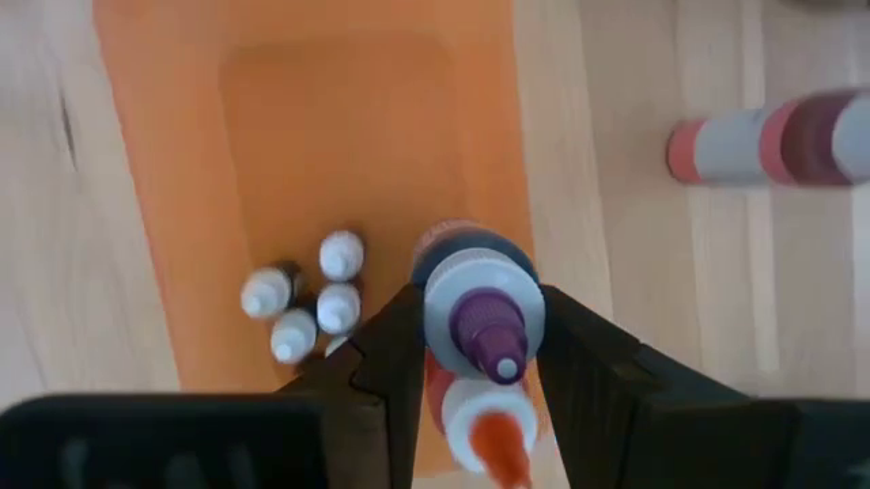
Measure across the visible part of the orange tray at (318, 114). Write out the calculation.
Actual size: about 17.8 cm
Edges: (140, 199), (523, 164)
Size in pixels = sqrt((523 - 140)^2 + (199 - 164)^2) = 385 px
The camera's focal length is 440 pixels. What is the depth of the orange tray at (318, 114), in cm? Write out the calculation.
Depth = focal length * actual size / size in pixels = 440 * 17.8 / 385 = 20.3 cm
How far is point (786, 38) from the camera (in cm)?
22.3
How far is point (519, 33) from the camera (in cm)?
20.7
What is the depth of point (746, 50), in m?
0.221
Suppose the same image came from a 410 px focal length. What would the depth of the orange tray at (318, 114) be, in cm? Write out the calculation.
Depth = focal length * actual size / size in pixels = 410 * 17.8 / 385 = 19.0 cm
